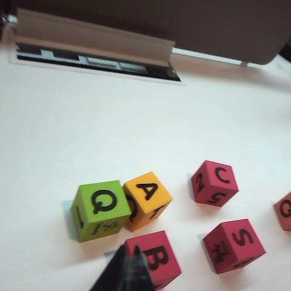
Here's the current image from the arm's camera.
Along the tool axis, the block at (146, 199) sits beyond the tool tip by 8 in.
